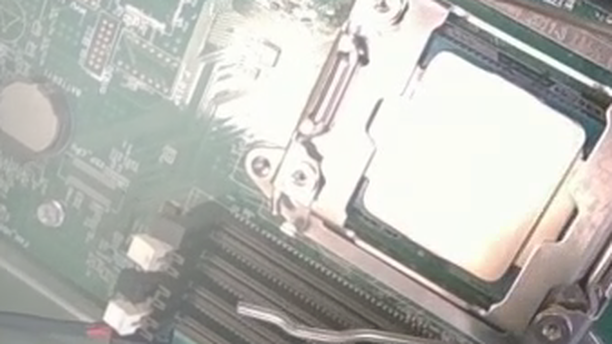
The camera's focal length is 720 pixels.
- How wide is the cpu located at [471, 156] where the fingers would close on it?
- 43 mm
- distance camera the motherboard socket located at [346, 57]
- 163 mm
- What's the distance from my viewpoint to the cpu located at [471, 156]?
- 159 mm
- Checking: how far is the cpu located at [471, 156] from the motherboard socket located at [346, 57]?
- 37 mm
